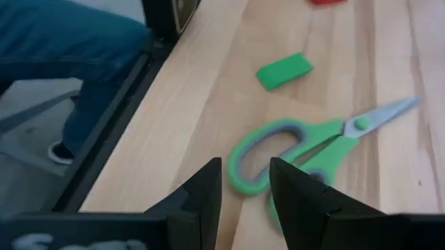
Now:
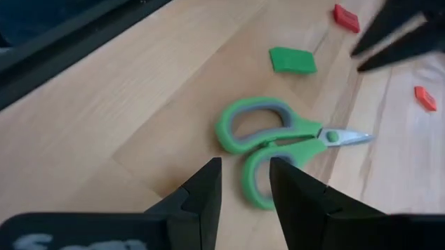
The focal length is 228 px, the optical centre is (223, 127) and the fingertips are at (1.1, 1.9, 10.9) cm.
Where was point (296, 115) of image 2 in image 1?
[308, 124]
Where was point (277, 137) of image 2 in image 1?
[295, 157]
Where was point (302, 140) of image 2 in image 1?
[327, 145]
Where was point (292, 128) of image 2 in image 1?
[308, 140]
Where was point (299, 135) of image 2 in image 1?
[320, 142]
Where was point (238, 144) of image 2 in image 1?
[256, 184]
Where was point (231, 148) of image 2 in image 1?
[250, 191]
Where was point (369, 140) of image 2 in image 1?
[414, 105]
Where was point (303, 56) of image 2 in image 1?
[293, 61]
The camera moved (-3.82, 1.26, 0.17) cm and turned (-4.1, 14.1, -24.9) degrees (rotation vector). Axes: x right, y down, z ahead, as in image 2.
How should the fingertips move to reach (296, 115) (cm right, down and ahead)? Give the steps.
Match in image 1: (308, 124)
Lens distortion: small
Without the rotation = (308, 124) rotated by (4.1, -14.1, 24.9) degrees = (247, 131)
Disparity in x = 247 - 296 = -49 px
Pixels from centre = 247 - 223 = 24 px
Depth = (focal length × move right - pixels from centre × move ahead) / disparity = (228 × (-3.82) - 24 × 0.17) / (-49) = (-870.96 - 4.08) / (-49) = -875.04 / (-49) = 17.9 cm
Right of the camera = (x - centre x) × depth / focal length = (296 - 223) × 17.9 / 228 = 5.7 cm
Down from the camera = (y - centre y) × depth / focal length = (115 - 127) × 17.9 / 228 = -0.9 cm
Offset = (right, down, depth) - fingertips = (5.7, -0.9, 17.9) - (1.1, 1.9, 10.9) = (4.6, -2.8, 7.0) cm
If I closed now, would that point be between the fingertips? no
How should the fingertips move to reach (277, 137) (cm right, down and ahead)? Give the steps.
Match in image 1: (295, 157)
Lens distortion: small
Without the rotation = (295, 157) rotated by (4.1, -14.1, 24.9) degrees = (223, 155)
Disparity in x = 223 - 277 = -54 px
Pixels from centre = 223 - 223 = 0 px
Depth = (focal length × move right - pixels from centre × move ahead) / disparity = (228 × (-3.82) - 0 × 0.17) / (-54) = (-870.96 - 0) / (-54) = -870.96 / (-54) = 16.1 cm
Right of the camera = (x - centre x) × depth / focal length = (277 - 223) × 16.1 / 228 = 3.8 cm
Down from the camera = (y - centre y) × depth / focal length = (137 - 127) × 16.1 / 228 = 0.7 cm
Offset = (right, down, depth) - fingertips = (3.8, 0.7, 16.1) - (1.1, 1.9, 10.9) = (2.7, -1.2, 5.2) cm
If I closed now, would that point be between the fingertips? no
